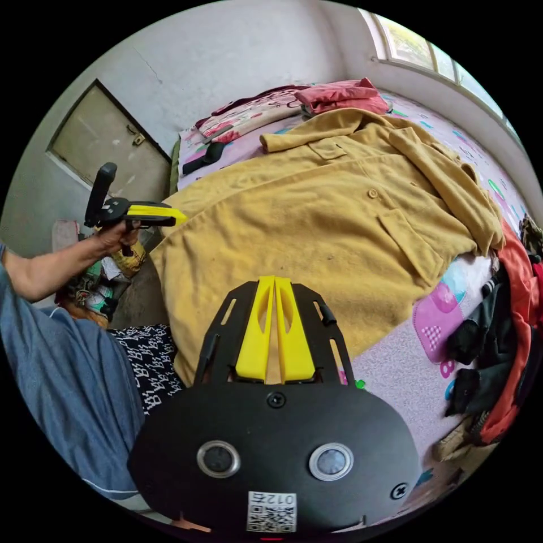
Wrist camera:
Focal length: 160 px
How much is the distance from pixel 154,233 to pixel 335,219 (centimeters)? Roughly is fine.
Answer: 262 centimeters
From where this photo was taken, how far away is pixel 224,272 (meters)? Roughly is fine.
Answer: 0.33 meters
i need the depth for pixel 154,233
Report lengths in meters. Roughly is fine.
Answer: 1.99 meters
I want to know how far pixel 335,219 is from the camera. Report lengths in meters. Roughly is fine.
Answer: 0.28 meters
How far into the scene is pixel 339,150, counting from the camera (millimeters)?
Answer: 345 millimeters
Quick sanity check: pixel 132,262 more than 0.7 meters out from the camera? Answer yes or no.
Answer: Yes
